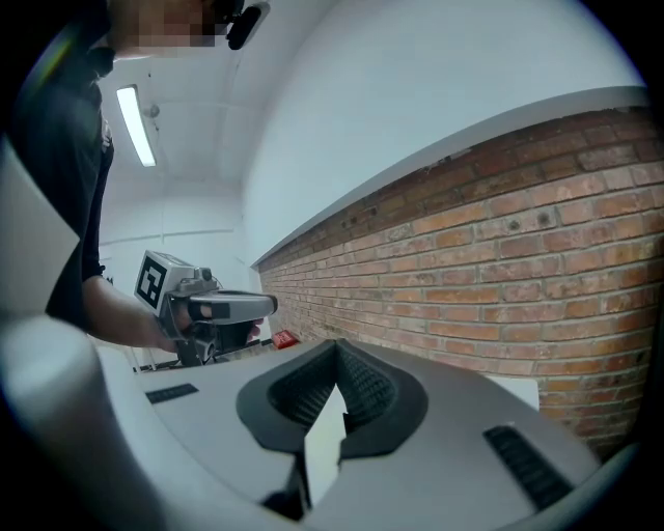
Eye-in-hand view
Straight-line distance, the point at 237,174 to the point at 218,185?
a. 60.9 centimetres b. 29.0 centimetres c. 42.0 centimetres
c.
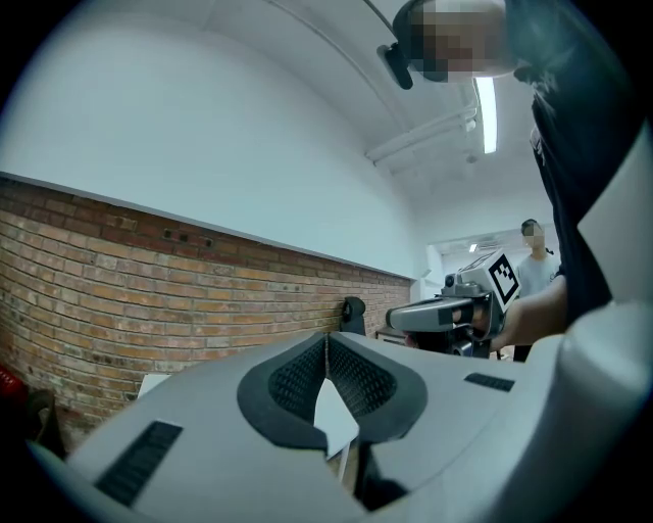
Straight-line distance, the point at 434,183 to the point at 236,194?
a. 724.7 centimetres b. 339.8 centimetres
b.
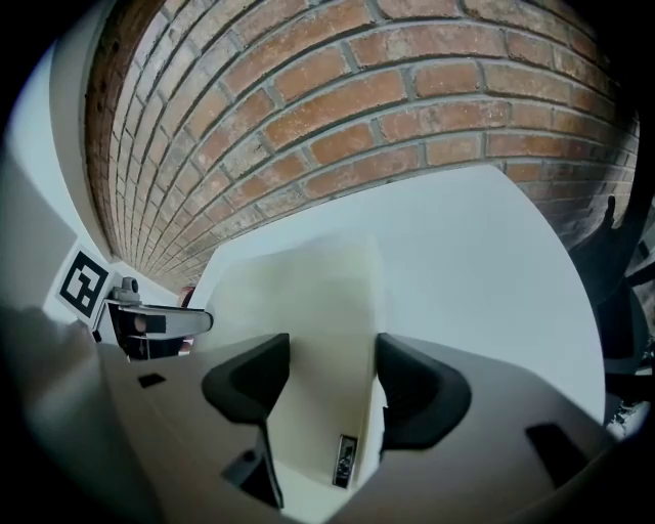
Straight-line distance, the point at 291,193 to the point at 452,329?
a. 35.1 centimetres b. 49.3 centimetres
a.
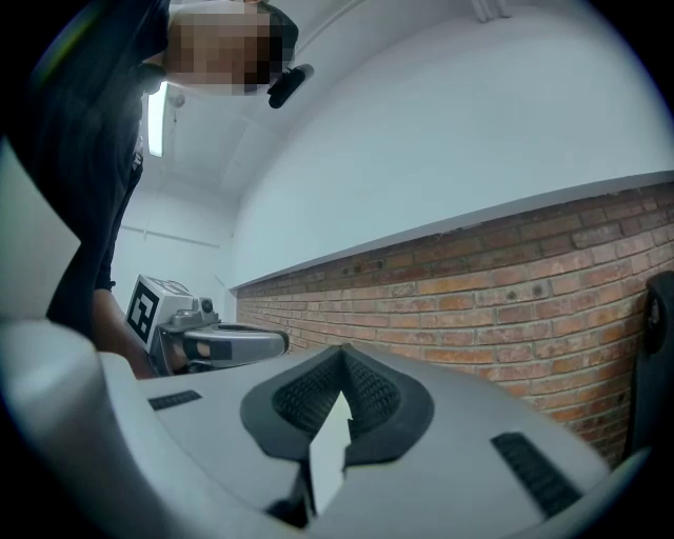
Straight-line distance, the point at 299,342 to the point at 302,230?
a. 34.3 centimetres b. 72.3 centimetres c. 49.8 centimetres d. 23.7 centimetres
b.
